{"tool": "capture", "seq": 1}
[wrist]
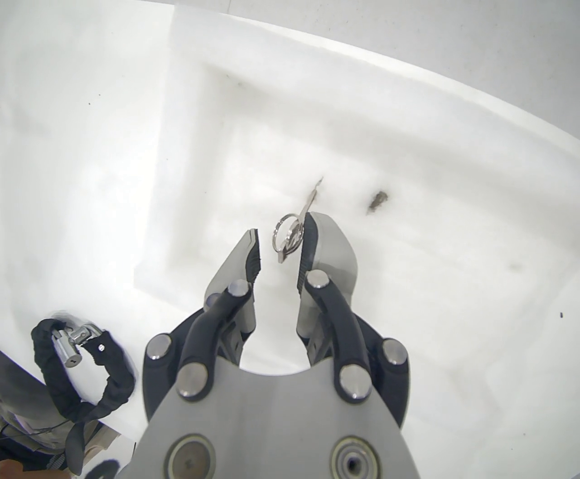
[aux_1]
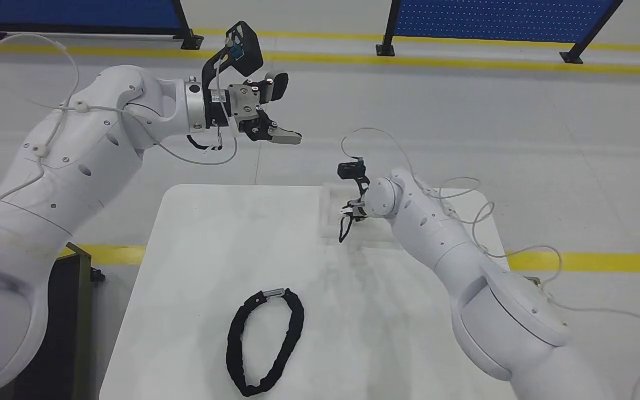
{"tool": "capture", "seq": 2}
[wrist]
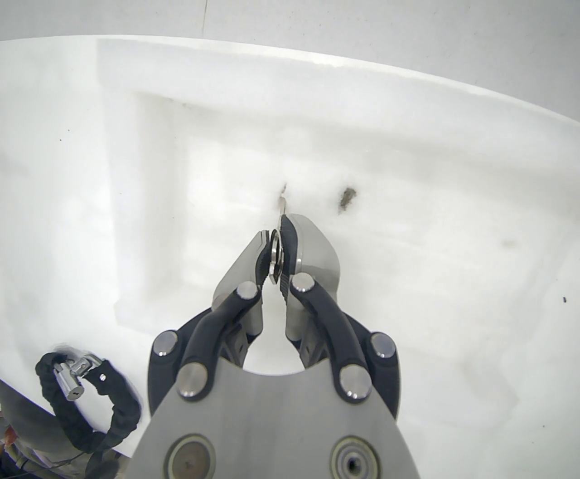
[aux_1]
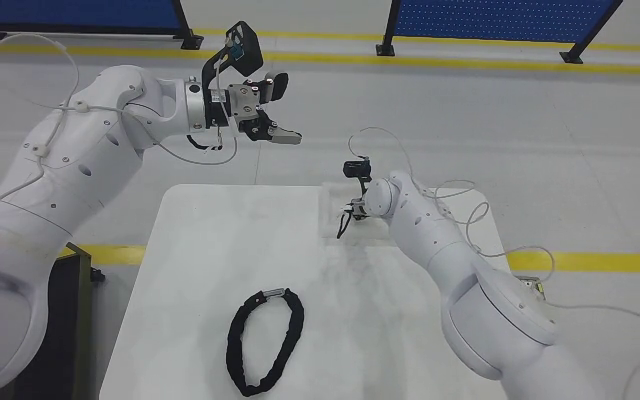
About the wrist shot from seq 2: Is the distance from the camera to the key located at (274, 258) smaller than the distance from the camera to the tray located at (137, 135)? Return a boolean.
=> True
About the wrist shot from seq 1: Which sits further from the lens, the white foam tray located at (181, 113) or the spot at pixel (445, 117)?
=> The farther one is the white foam tray located at (181, 113).
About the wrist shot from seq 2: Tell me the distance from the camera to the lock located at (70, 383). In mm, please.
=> I'd estimate 221 millimetres.
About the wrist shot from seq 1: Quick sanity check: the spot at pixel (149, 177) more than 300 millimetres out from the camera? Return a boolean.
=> False
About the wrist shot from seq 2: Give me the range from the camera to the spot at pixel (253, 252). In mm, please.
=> 106 millimetres, roughly.
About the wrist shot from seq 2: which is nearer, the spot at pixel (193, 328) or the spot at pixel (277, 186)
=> Closer: the spot at pixel (193, 328)
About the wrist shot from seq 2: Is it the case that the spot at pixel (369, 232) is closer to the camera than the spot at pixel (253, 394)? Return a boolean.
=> False
